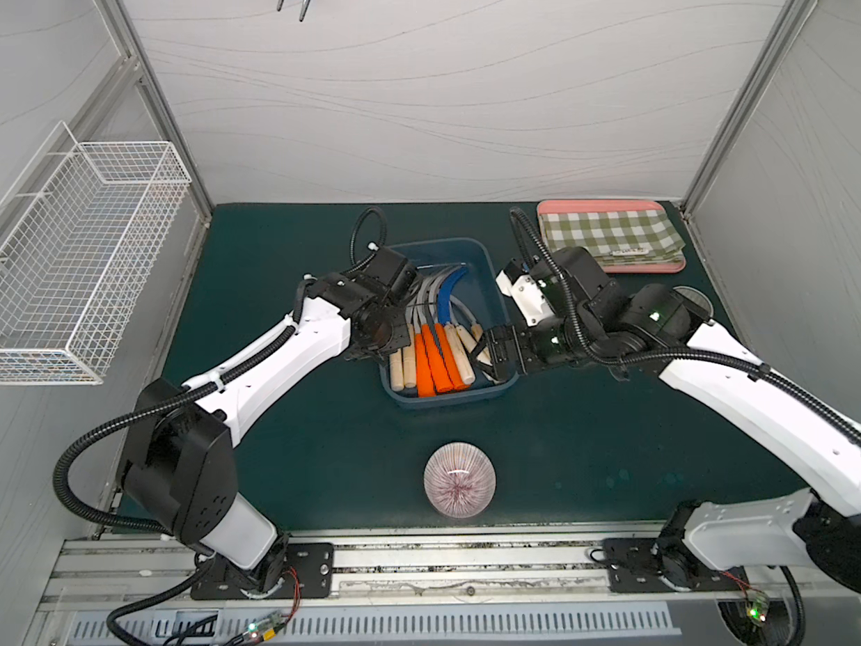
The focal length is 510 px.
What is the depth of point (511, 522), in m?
0.81
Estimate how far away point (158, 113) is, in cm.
102.6
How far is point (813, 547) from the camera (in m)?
0.45
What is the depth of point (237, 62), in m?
0.98
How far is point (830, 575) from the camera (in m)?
0.46
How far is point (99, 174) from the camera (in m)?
0.81
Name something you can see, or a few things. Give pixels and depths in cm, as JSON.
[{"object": "purple striped bowl", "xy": [459, 479], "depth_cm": 82.4}, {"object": "white wire basket", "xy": [46, 289], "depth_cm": 69.2}, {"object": "pink tray", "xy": [546, 208], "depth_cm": 124.8}, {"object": "slotted cable duct", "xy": [175, 624], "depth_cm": 72.8}]
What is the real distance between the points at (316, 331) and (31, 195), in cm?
47.3
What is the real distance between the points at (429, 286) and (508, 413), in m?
0.30
